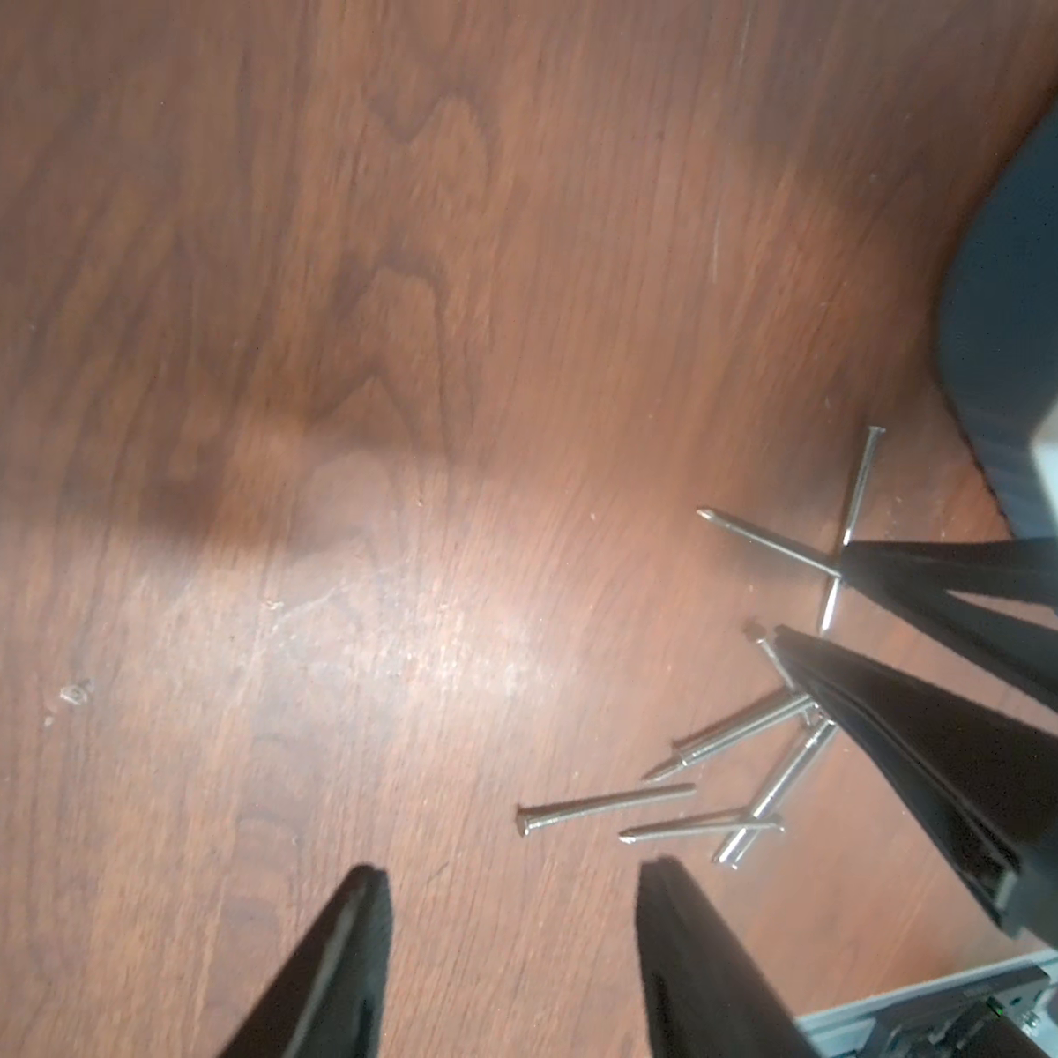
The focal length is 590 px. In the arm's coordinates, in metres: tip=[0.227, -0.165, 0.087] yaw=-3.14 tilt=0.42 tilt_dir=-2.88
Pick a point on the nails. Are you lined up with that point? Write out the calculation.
Nails: at (780, 782)
Going straight down, the gripper lands at: (413, 636)
Offset right in the picture ≈ 0.145 m
Offset up in the picture ≈ -0.097 m
Picture right, in the arm's axes = (cos(yaw), sin(yaw)) = (cos(-3.14), sin(-3.14)) = (-1.000, -0.002)
Picture up, in the arm's axes = (-sin(yaw), cos(yaw)) = (0.002, -1.000)
Move = offset right × picture right + offset up × picture up = 0.145 × (-1.000, -0.002) + (-0.097) × (0.002, -1.000) = (-0.145, 0.097) m
Target = tip + move = (0.227, -0.165) + (-0.145, 0.097) = (0.082, -0.068) m
Distance to move = √((-0.145)² + 0.097²) = 0.174 m
Lined up (within 0.02 m)? 0.174 ≥ 0.02, so no
